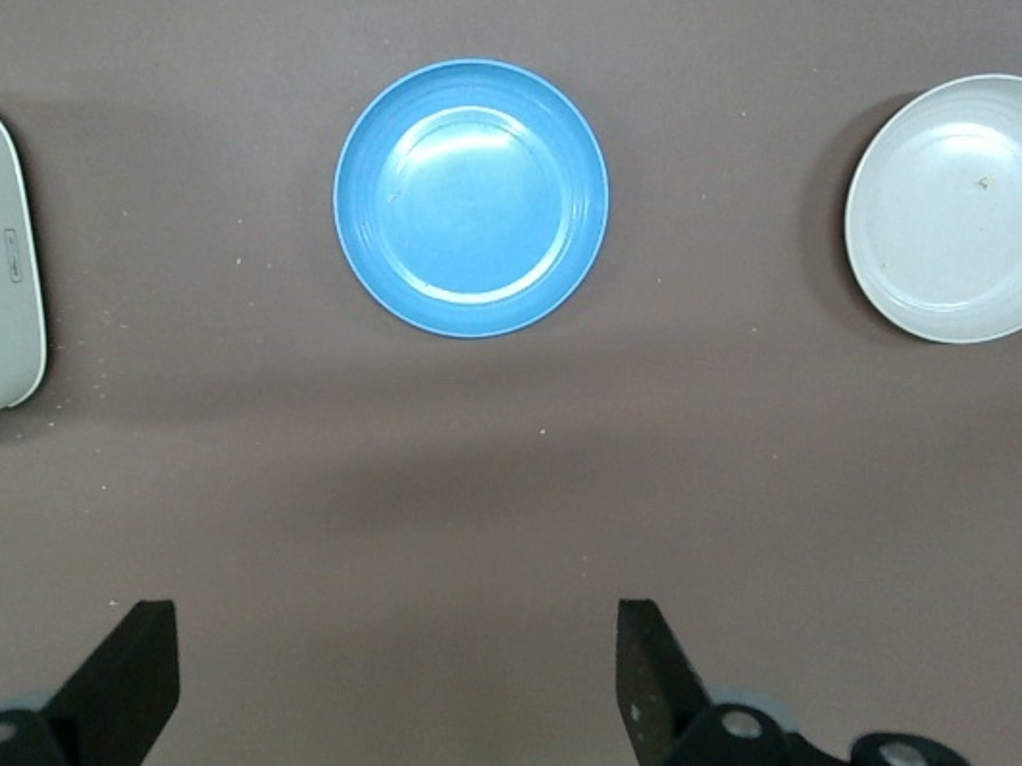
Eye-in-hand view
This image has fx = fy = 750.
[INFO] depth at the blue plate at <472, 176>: 55.3 cm
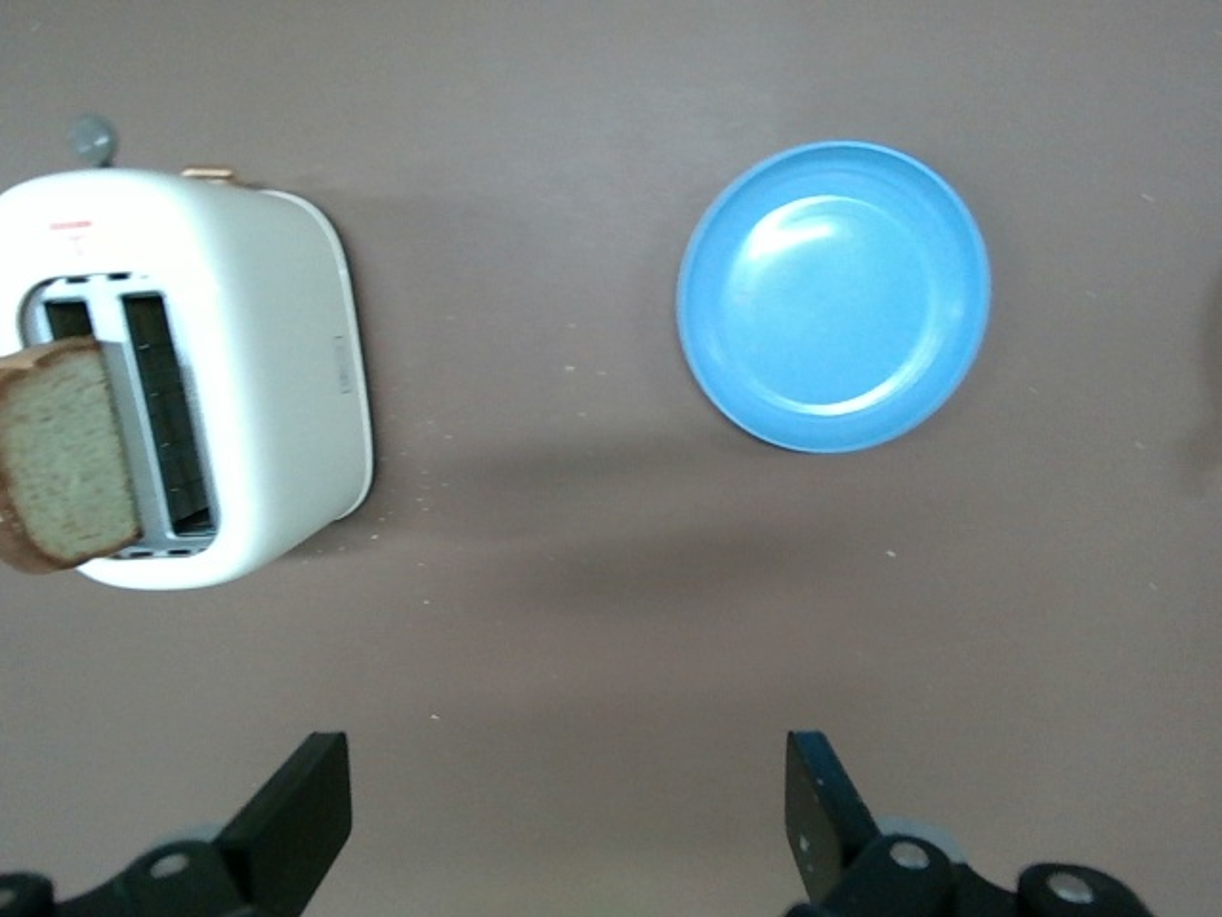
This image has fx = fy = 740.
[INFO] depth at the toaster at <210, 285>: 36.6 cm
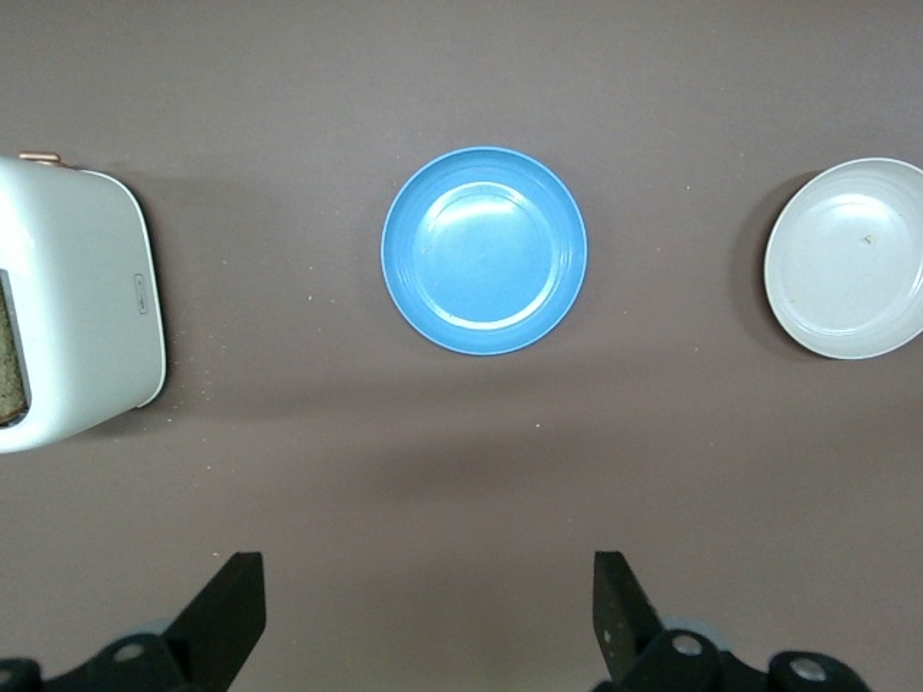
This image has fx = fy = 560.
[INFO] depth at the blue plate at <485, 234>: 55.3 cm
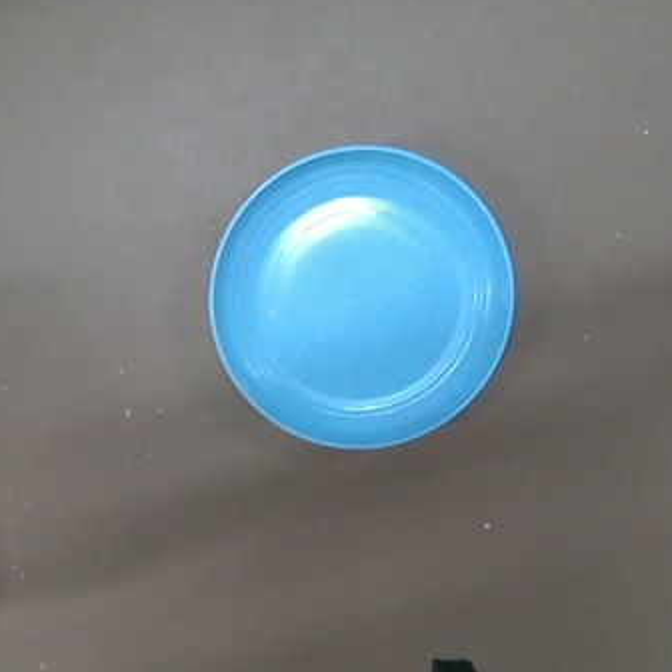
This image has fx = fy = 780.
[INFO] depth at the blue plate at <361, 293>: 52.5 cm
